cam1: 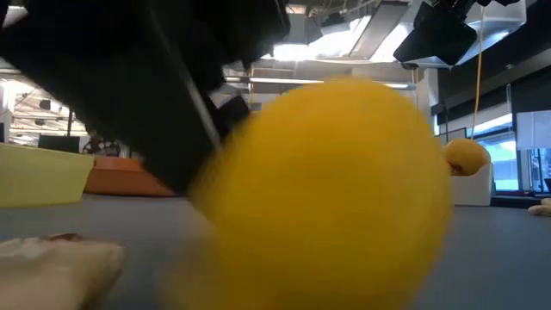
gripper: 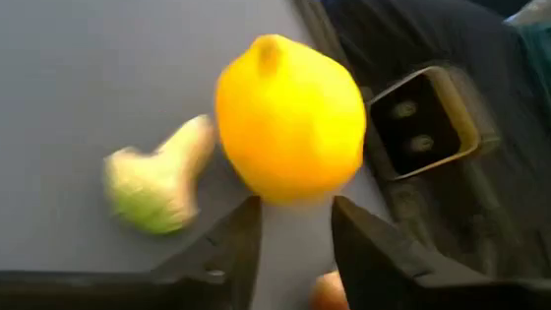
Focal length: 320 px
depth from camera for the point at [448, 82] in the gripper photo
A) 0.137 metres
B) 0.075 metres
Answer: A
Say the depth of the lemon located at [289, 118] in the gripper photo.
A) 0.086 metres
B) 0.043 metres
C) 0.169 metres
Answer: A
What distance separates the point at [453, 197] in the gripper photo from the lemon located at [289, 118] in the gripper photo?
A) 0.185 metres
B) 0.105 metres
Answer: B
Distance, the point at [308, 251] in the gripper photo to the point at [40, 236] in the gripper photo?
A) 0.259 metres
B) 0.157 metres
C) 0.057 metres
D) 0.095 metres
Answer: D
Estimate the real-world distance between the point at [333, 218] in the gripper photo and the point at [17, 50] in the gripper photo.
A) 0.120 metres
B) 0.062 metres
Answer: A
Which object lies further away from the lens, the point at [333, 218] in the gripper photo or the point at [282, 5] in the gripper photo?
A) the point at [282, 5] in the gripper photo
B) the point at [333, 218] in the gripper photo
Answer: A
